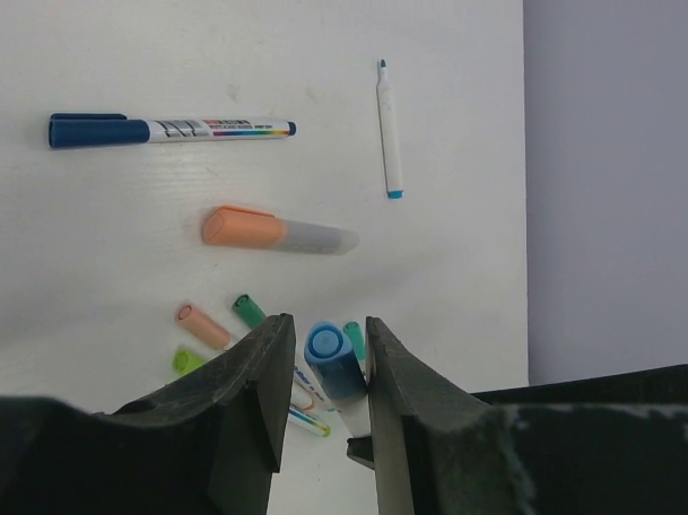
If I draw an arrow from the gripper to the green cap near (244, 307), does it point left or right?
left
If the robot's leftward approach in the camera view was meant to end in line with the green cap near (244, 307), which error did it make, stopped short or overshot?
stopped short
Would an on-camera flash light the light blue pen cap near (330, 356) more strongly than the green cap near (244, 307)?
yes
